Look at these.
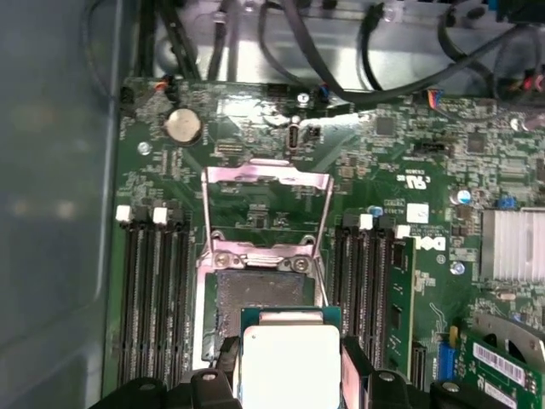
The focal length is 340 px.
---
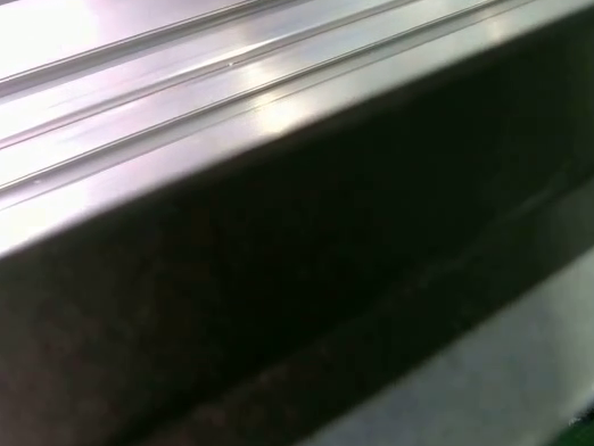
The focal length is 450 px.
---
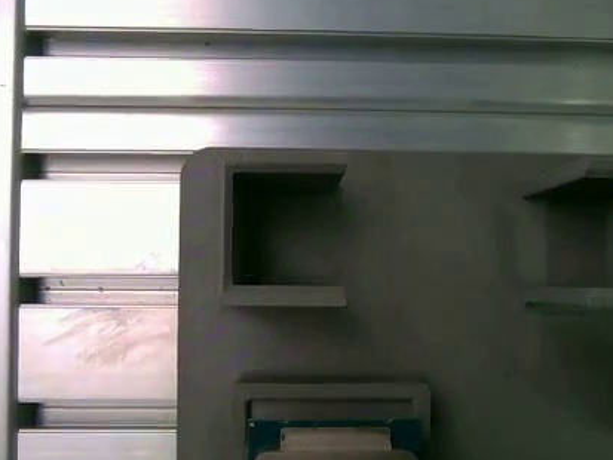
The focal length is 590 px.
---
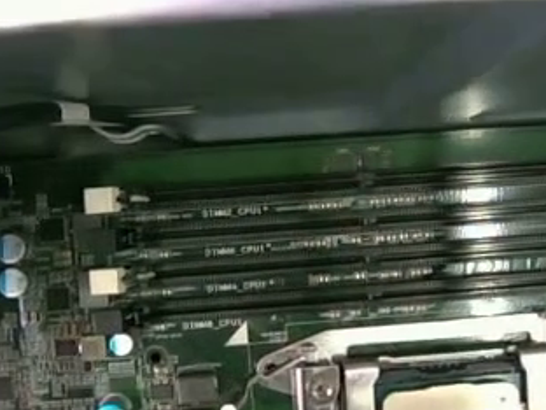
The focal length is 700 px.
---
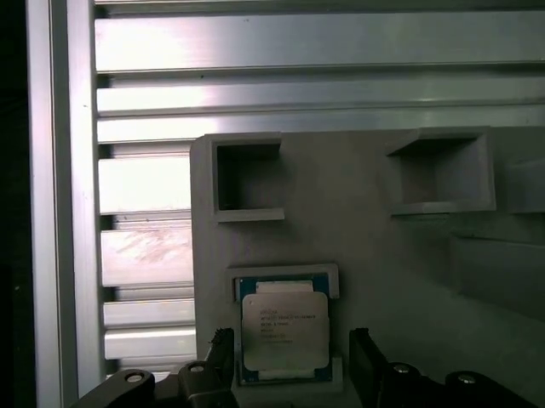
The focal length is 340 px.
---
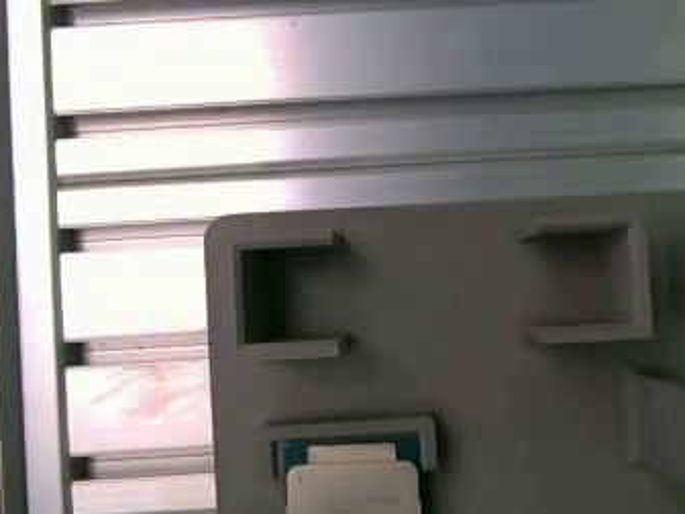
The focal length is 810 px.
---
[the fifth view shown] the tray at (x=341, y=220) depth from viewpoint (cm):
18.3
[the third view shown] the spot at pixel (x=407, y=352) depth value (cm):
18.2
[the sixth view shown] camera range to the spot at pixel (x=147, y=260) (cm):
28.8
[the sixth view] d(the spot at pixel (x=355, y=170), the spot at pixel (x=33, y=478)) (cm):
15.4
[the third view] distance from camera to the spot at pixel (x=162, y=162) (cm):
19.0
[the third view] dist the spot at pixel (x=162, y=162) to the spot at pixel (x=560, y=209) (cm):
12.7
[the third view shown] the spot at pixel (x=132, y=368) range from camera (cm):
18.3
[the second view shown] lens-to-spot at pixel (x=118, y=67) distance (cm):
18.0
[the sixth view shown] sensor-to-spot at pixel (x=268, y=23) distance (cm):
28.7
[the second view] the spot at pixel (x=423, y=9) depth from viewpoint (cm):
22.1
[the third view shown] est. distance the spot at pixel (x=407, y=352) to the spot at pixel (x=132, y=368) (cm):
8.7
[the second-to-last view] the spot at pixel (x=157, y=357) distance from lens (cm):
18.4
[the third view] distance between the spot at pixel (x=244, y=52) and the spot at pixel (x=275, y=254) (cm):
6.7
